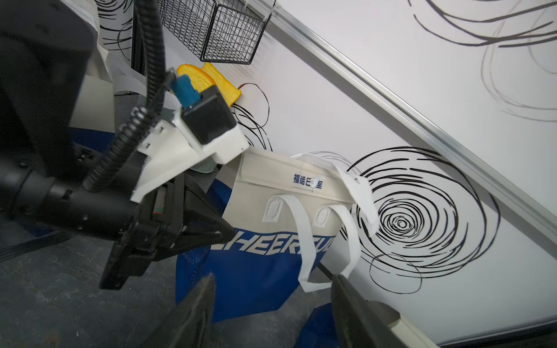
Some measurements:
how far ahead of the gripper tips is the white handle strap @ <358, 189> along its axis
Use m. 0.128 m
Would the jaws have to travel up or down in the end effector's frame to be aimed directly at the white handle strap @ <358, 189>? down
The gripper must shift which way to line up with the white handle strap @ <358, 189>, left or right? right
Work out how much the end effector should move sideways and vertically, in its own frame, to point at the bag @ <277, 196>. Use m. right: 0.003 m, then down: 0.033 m
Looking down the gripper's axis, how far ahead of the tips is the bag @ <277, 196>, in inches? 4.9 in
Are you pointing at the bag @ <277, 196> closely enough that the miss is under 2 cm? no
